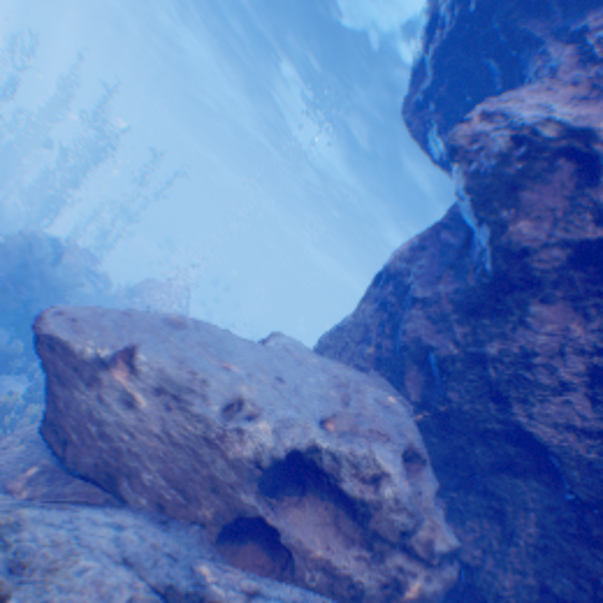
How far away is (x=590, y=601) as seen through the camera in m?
5.48

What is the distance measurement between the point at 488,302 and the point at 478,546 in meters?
2.26

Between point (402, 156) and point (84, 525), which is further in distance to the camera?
point (402, 156)

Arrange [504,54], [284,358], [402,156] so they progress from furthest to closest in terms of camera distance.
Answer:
[402,156] → [504,54] → [284,358]

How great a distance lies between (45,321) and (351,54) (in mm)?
17848

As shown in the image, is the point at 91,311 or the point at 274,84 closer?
the point at 91,311

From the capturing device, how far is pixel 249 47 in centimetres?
2965

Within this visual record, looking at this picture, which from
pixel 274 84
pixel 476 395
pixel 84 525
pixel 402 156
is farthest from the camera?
pixel 274 84

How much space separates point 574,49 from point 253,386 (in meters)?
3.96

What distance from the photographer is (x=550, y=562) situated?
6005mm

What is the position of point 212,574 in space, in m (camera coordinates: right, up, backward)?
(-0.68, -2.10, -5.41)

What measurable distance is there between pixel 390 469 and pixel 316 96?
2366cm

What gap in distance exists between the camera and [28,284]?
1778 centimetres

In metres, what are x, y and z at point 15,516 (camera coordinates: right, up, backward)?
(-1.87, -1.42, -4.71)

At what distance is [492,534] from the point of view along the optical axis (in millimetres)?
6590

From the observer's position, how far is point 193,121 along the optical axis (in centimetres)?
5394

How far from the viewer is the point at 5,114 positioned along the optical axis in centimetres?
6513

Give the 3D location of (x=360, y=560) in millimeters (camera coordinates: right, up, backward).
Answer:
(512, -2242, -6095)

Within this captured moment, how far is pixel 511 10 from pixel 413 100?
6.31ft

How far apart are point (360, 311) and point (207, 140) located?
4924cm

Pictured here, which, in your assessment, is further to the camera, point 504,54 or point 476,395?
point 504,54

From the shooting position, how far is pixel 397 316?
7.84m

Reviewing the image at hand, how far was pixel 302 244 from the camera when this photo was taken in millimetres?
63742
